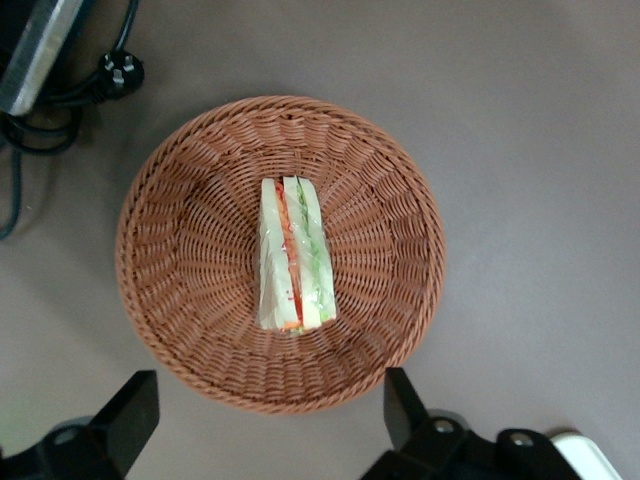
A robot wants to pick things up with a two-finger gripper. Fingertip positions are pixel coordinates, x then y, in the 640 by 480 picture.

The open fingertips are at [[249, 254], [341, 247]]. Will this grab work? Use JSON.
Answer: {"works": true}

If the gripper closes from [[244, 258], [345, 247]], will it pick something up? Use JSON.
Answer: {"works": true}

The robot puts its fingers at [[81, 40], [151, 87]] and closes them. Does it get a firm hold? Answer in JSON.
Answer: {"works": true}

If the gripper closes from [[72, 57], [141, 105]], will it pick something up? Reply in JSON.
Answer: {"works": false, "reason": "slips"}

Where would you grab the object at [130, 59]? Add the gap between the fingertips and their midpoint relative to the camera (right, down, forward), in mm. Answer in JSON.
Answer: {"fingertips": [[89, 42], [142, 91]], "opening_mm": 59, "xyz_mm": [-185, -159, 346]}

